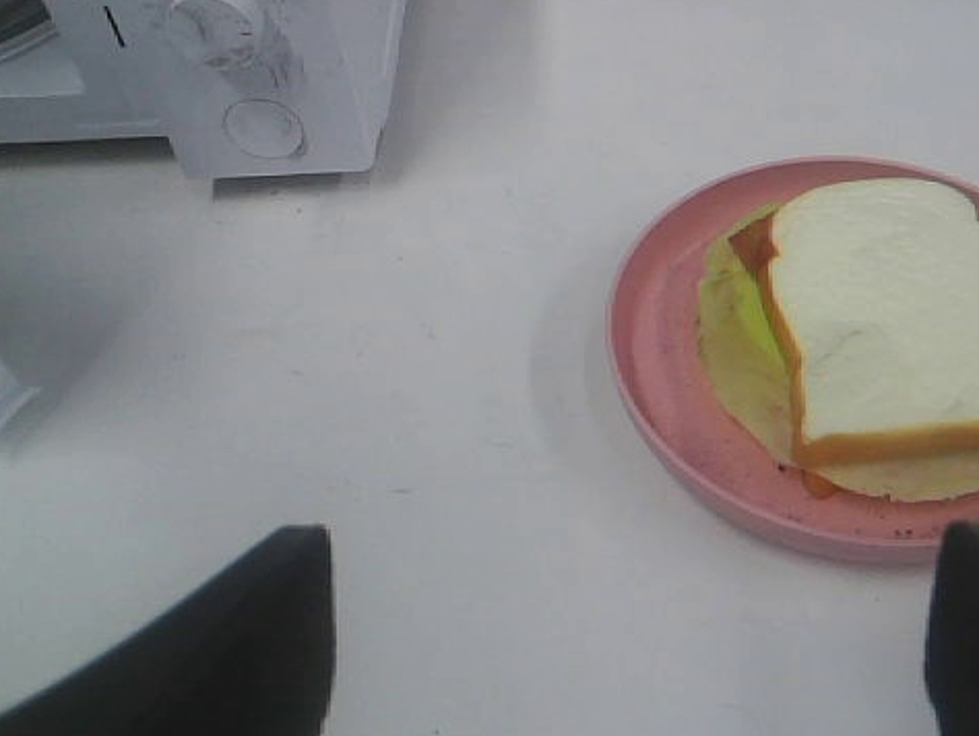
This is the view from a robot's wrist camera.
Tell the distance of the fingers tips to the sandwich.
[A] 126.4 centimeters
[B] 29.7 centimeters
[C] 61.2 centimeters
[B]
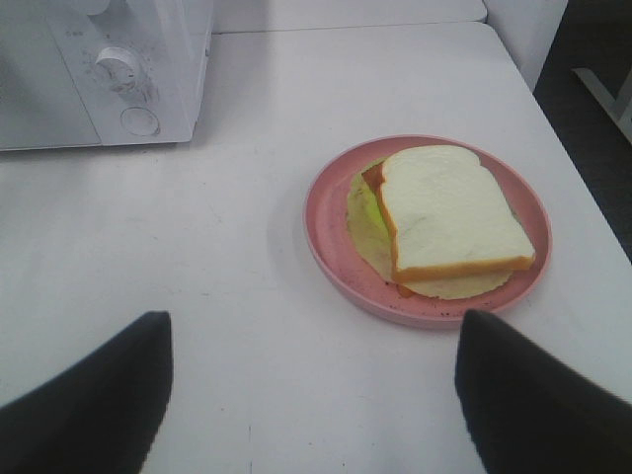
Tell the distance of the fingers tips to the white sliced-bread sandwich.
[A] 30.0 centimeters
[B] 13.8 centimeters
[A]
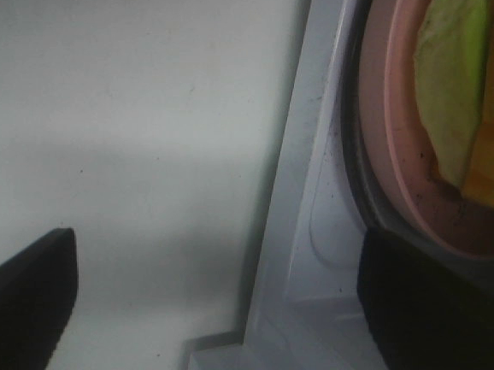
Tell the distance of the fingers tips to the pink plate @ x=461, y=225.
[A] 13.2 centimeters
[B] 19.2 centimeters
[B]
